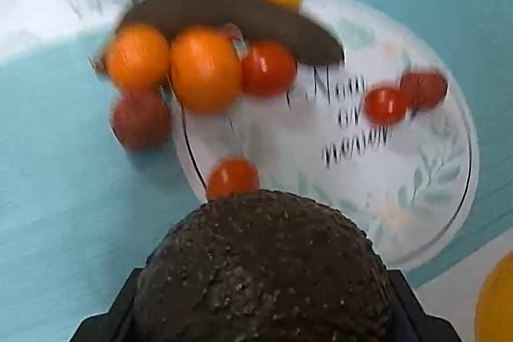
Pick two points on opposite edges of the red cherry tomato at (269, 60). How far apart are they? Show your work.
Real size ≈ 3.2 cm
Edge pixels: (269, 41), (269, 96)
Size in the image = 96 - 41 = 55 px
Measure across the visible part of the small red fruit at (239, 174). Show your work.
Real size ≈ 2.6 cm
Edge pixels: (206, 182), (257, 171)
Size in the image = sqrt((257 - 206)^2 + (182 - 171)^2) = 52 px
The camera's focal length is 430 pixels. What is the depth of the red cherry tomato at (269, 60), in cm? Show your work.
Distance from the camera = focal length * real size / size in the image = 430 * 3.2 / 55 = 25.0 cm
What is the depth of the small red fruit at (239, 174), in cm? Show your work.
Distance from the camera = focal length * real size / size in the image = 430 * 2.6 / 52 = 21.5 cm
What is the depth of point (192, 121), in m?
0.243
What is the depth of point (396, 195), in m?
0.244
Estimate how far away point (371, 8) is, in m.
0.305
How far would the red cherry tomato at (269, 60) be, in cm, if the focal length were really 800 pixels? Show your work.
Distance from the camera = focal length * real size / size in the image = 800 * 3.2 / 55 = 46.5 cm
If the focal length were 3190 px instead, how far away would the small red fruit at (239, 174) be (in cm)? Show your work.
Distance from the camera = focal length * real size / size in the image = 3190 * 2.6 / 52 = 159.5 cm
